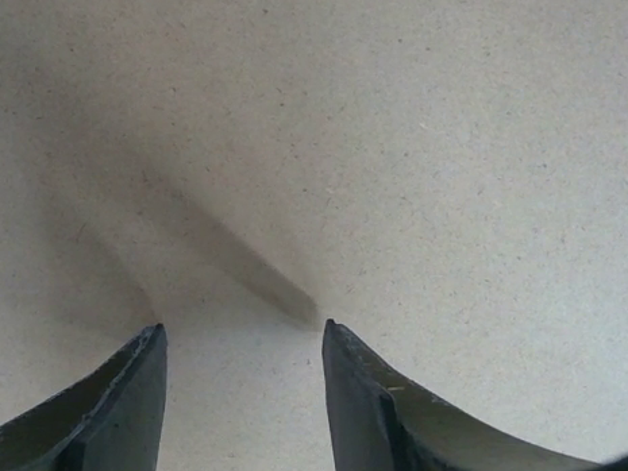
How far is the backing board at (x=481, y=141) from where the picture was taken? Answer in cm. 14.8 centimeters
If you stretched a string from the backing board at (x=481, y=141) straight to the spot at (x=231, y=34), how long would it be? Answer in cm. 6.5 centimeters
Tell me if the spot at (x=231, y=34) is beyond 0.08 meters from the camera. Yep
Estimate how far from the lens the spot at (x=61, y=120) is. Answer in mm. 123 millimeters
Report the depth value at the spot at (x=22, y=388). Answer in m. 0.144 meters
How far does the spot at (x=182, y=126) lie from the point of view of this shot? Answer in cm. 12.9 centimeters
